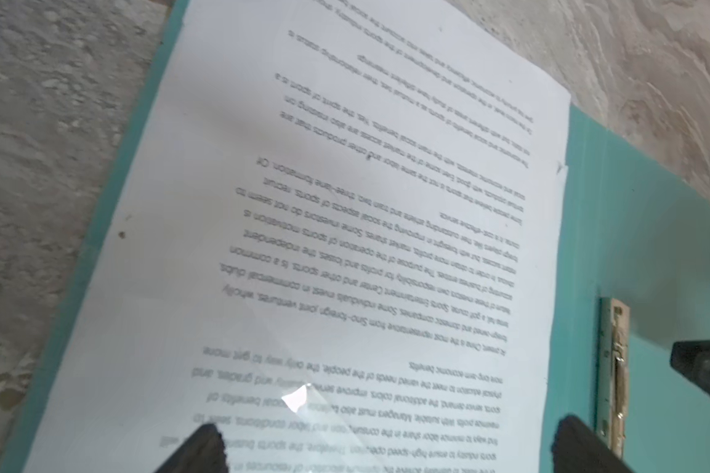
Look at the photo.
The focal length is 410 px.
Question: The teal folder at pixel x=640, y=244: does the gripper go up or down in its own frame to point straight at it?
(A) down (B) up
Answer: (A)

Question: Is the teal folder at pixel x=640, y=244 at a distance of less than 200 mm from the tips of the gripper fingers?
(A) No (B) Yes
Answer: (A)

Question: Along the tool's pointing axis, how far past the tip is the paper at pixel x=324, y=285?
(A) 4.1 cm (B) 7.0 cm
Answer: (B)

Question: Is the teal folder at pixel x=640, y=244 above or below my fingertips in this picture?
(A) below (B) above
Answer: (B)

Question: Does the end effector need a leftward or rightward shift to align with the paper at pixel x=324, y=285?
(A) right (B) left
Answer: (B)

